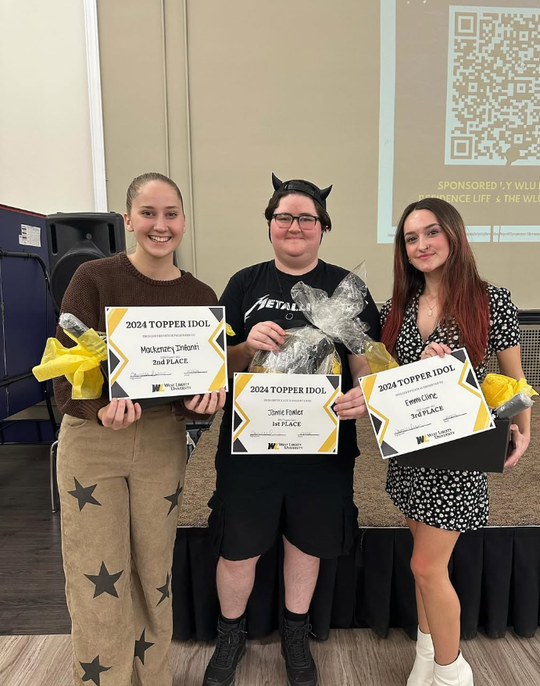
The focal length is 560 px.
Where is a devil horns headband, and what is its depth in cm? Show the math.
Location: (302, 189)
Edge pixels: (272, 180), (327, 195)
Size in the image = sqrt((327 - 272)**2 + (195 - 180)**2) = 57 px
Physical size ~ 16.8 cm
Depth = focal length * physical size / size in the image = 560 * 16.8 / 57 = 165.1 cm
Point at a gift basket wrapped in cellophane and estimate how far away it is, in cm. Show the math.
Location: (326, 331)
Edge pixels: (255, 372), (365, 303)
Size in the image = sqrt((365 - 255)**2 + (372 - 303)**2) = 130 px
Physical size ~ 35.6 cm
Depth = focal length * physical size / size in the image = 560 * 35.6 / 130 = 153.4 cm
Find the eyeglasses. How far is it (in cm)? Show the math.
Location: (301, 219)
Edge pixels: (272, 218), (319, 221)
Size in the image = sqrt((319 - 272)**2 + (221 - 218)**2) = 47 px
Physical size ~ 13.3 cm
Depth = focal length * physical size / size in the image = 560 * 13.3 / 47 = 158.5 cm
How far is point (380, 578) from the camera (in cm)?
199.0
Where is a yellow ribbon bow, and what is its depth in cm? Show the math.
Location: (75, 364)
Edge pixels: (42, 357), (101, 370)
Size in the image = sqrt((101 - 42)**2 + (370 - 357)**2) = 60 px
Physical size ~ 14.2 cm
Depth = focal length * physical size / size in the image = 560 * 14.2 / 60 = 132.5 cm
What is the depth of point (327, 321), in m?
1.534
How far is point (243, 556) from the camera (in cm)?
167.4
